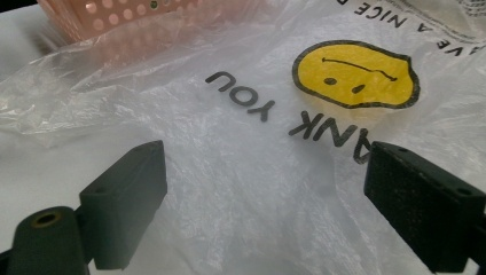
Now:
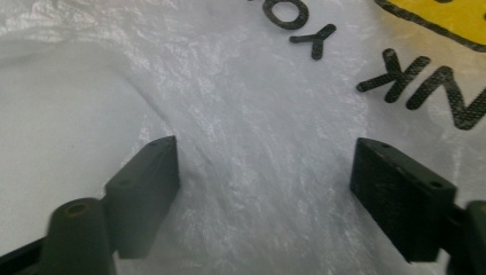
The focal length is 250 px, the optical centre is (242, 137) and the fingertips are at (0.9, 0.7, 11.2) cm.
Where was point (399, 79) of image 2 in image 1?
[309, 126]
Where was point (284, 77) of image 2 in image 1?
[245, 133]
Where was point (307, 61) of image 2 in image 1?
[258, 122]
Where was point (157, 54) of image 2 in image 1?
[168, 127]
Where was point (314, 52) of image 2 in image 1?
[262, 117]
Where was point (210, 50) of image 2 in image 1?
[199, 122]
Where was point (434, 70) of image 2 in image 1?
[325, 119]
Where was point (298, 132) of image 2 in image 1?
[255, 162]
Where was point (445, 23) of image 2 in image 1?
[332, 95]
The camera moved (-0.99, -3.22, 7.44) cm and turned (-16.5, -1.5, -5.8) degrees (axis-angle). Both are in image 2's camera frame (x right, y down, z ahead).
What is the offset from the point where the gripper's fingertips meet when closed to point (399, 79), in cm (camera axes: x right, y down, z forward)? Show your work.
Same point in image 1: (309, 126)
Lens distortion: small
Corrected for the turn = (309, 126) rotated by (16.5, 1.5, 5.8) degrees = (324, 58)
Shift in x = 324 - 399 = -75 px
Pixels from centre = 324 - 242 = 82 px
Depth = (focal length · move right - pixels from centre · move ahead) / shift = (250 · (-0.99) - 82 · 7.44) / (-75) = (-247.5 - 610.08) / (-75) = -857.58 / (-75) = 11.4 cm
Right of the camera = (x - centre x) · depth / focal length = (399 - 242) · 11.4 / 250 = 7.2 cm
Down from the camera = (y - centre y) · depth / focal length = (79 - 137) · 11.4 / 250 = -2.6 cm
From the fingertips = (right, down, depth) - fingertips = (7.2, -2.6, 11.4) - (0.9, 0.7, 11.2) = (6.3, -3.3, 0.2) cm
Between the fingers? no
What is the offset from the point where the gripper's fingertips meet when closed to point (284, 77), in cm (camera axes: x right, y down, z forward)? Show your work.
Same point in image 1: (245, 133)
Lens distortion: small
Corrected for the turn = (245, 133) rotated by (16.5, 1.5, 5.8) degrees = (256, 59)
Shift in x = 256 - 284 = -28 px
Pixels from centre = 256 - 242 = 14 px
Depth = (focal length · move right - pixels from centre · move ahead) / shift = (250 · (-0.99) - 14 · 7.44) / (-28) = (-247.5 - 104.16) / (-28) = -351.66 / (-28) = 12.6 cm
Right of the camera = (x - centre x) · depth / focal length = (284 - 242) · 12.6 / 250 = 2.1 cm
Down from the camera = (y - centre y) · depth / focal length = (77 - 137) · 12.6 / 250 = -3.0 cm
From the fingertips = (right, down, depth) - fingertips = (2.1, -3.0, 12.6) - (0.9, 0.7, 11.2) = (1.2, -3.7, 1.4) cm
Between the fingers? no
